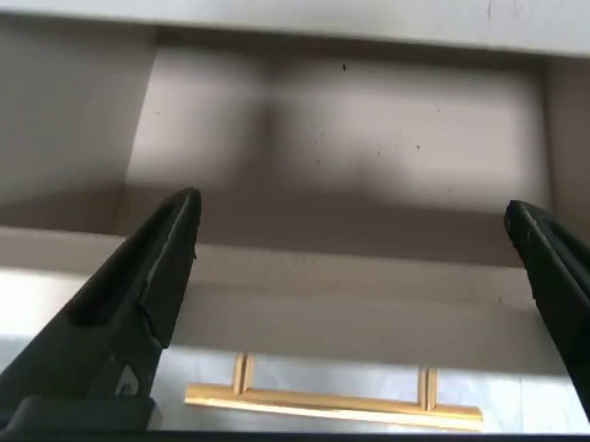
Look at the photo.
**Question:** From the camera's point of view, is point 273,123 or point 97,343 farther away? Reply in plain English.
**Answer:** For point 97,343 versus point 273,123, the deeper object is point 273,123.

**Question:** the depth at point 82,349, in centimetres? Reply in plain English.
**Answer:** The z-distance from the camera to point 82,349 is 7.5 cm.

**Question:** Range to point 491,195, in centimetres? Reply in plain English.
**Answer:** The picture puts point 491,195 at a depth of 34.0 cm.

**Question:** Less than 20 cm from the camera: is that where point 153,141 is?
**Answer:** Nope.

**Question:** Quick one: depth of point 452,208, in centimetres? Reply in plain English.
**Answer:** The distance from the camera to point 452,208 is 33.9 cm.

